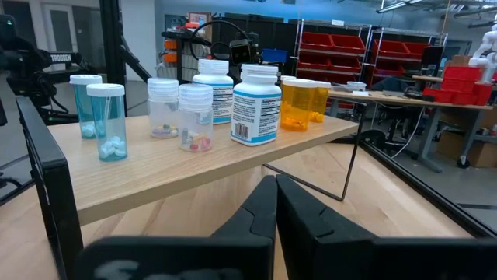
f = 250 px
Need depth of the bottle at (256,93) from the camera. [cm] 24.8 cm
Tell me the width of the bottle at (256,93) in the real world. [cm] 4.9 cm
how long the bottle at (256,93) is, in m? 0.081 m
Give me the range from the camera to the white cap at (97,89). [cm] 18.7 cm
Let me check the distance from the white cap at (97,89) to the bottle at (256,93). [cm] 13.6 cm
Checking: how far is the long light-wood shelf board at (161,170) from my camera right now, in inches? 7.7 in
